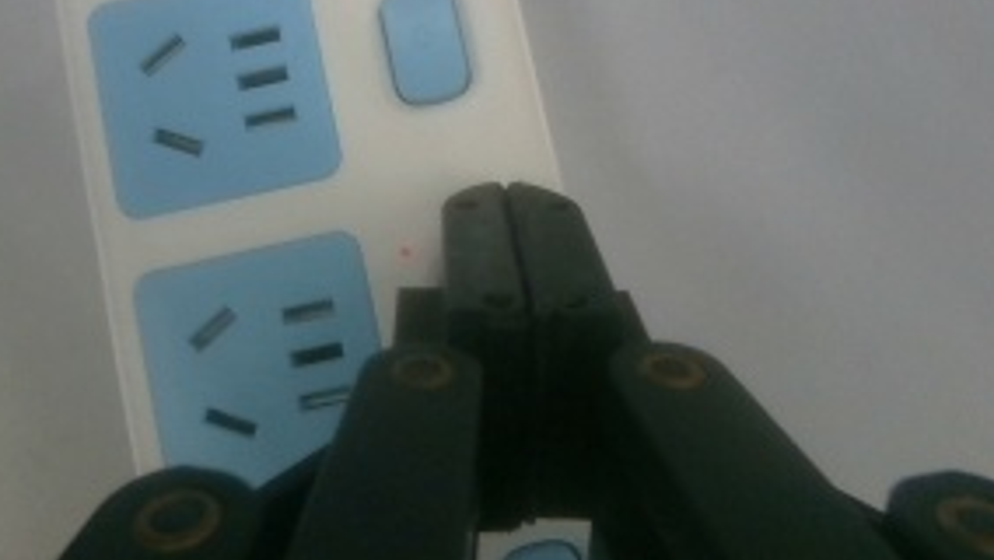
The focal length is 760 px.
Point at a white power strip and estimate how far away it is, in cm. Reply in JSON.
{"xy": [299, 68], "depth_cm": 11.4}
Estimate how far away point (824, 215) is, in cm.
14.1
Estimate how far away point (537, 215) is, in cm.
8.7
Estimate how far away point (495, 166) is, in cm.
11.3
